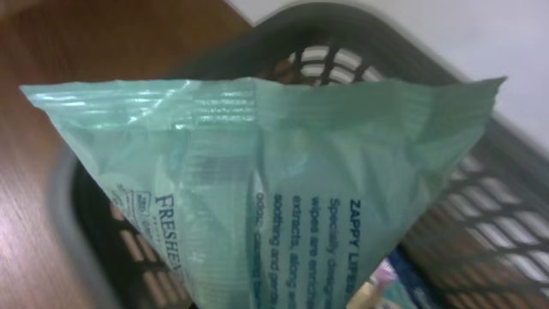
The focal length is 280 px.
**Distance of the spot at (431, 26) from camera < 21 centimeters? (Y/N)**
N

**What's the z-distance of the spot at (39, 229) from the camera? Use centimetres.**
43.2

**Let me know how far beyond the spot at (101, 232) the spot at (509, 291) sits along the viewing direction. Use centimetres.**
6.8

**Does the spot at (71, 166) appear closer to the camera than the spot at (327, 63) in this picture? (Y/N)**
Y

